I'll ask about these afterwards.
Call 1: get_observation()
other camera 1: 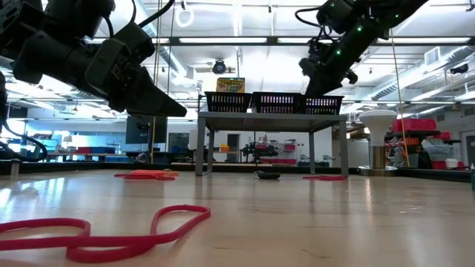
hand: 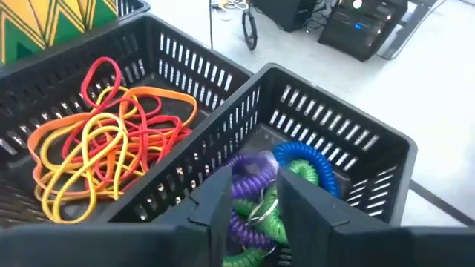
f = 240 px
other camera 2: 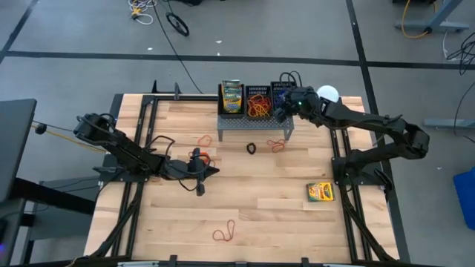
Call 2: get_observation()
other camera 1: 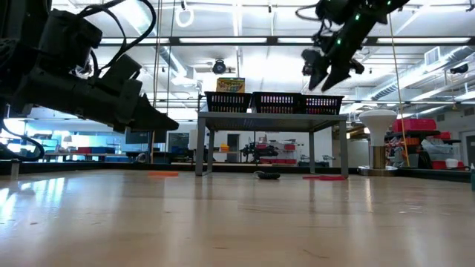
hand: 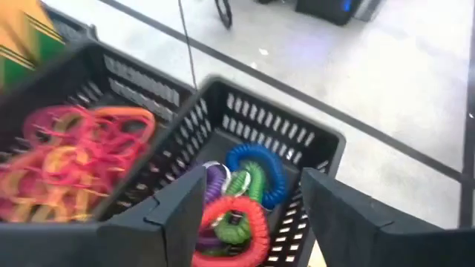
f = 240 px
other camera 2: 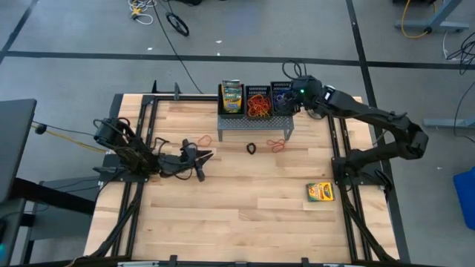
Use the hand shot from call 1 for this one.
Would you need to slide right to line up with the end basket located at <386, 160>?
yes
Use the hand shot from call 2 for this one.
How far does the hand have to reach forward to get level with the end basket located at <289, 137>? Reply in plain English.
84 millimeters forward.
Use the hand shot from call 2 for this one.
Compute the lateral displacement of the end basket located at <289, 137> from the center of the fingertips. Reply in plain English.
Roughly 32 millimeters to the right for the end basket located at <289, 137>.
